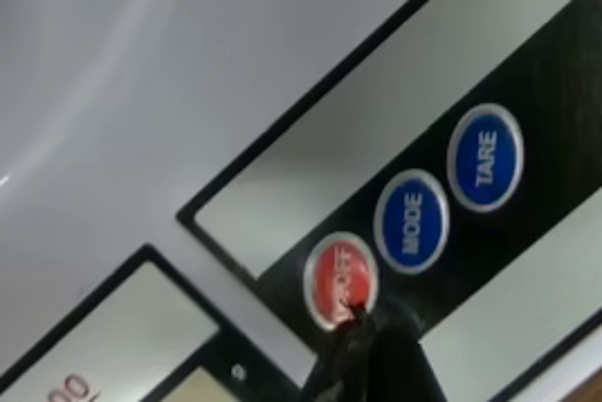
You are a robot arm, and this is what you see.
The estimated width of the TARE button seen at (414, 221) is 1.1 cm.
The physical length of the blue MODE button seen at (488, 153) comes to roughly 1.6 cm.
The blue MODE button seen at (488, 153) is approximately 1.1 cm in width.
